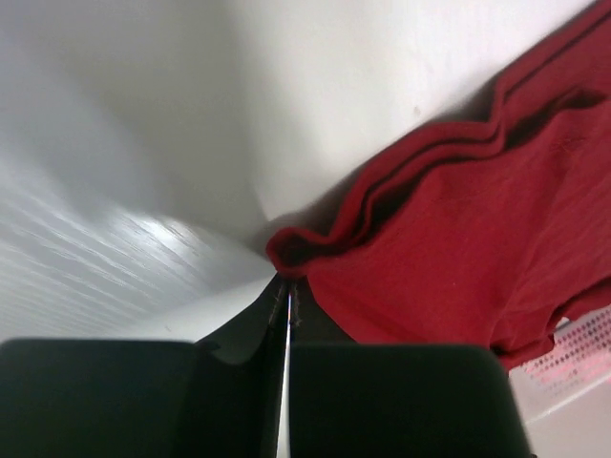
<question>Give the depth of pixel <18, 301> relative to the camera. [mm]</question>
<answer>108mm</answer>
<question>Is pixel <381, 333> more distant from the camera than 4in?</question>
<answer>Yep</answer>
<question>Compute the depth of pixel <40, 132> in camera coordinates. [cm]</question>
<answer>7.8cm</answer>
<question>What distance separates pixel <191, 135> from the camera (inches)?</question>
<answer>3.7in</answer>
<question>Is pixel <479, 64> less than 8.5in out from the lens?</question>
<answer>Yep</answer>
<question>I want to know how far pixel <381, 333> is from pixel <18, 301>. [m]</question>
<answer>0.160m</answer>
